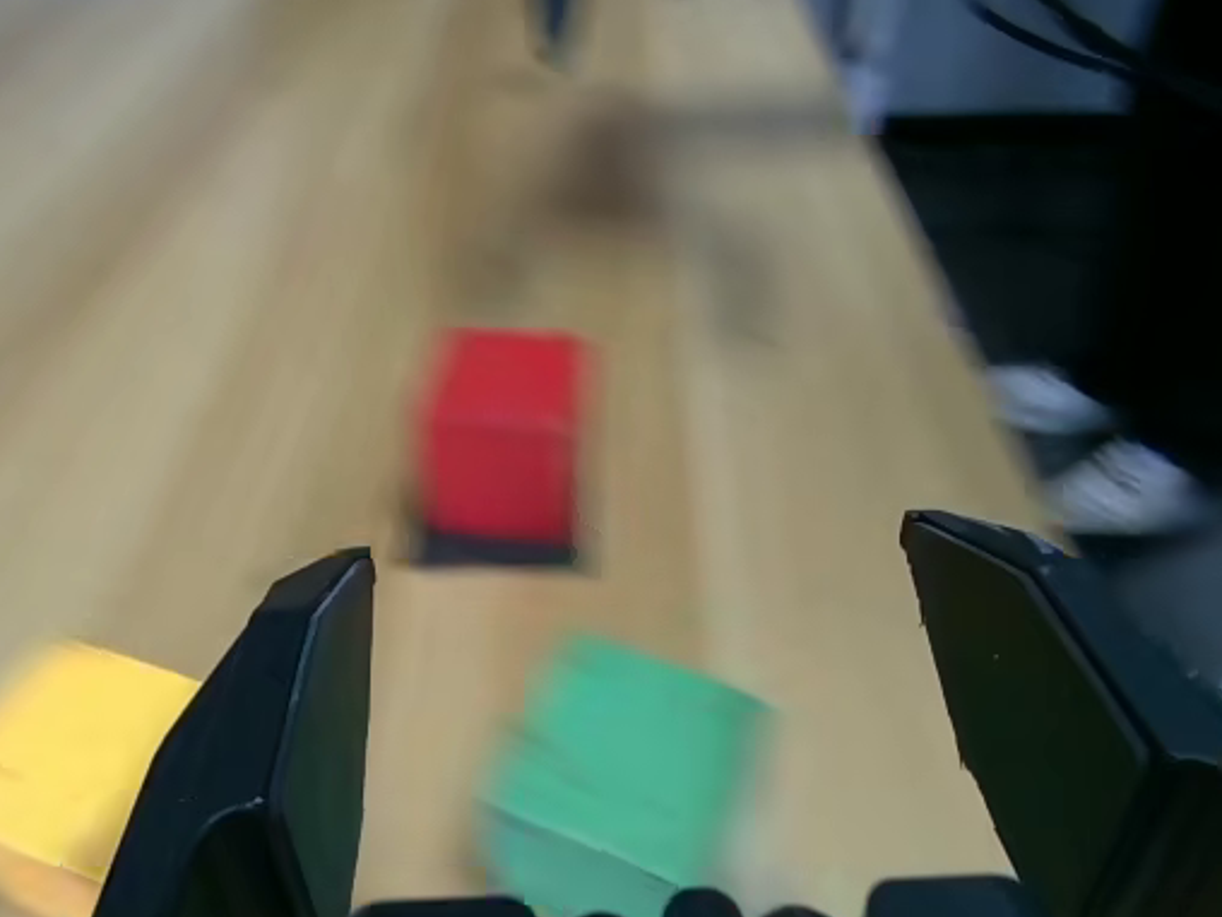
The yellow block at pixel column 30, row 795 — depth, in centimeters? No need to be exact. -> 16 centimeters.
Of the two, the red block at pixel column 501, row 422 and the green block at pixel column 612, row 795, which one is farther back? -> The red block.
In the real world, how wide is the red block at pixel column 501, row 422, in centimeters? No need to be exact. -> 4 centimeters.
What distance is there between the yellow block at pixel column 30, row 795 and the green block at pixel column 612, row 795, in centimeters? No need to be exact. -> 10 centimeters.
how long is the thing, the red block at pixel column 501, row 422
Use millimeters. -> 55 millimeters.
